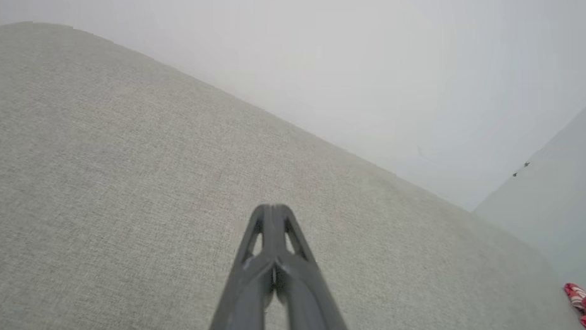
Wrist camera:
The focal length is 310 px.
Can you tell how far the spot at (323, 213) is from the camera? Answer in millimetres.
That's 331 millimetres.

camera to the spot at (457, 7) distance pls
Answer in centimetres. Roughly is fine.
Close to 59 centimetres.

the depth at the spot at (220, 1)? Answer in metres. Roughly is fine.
About 0.57 metres from the camera.

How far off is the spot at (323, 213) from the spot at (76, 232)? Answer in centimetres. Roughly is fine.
They're about 22 centimetres apart.

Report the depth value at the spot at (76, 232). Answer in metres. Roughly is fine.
I'd estimate 0.19 metres.

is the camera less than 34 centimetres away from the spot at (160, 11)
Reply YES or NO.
NO

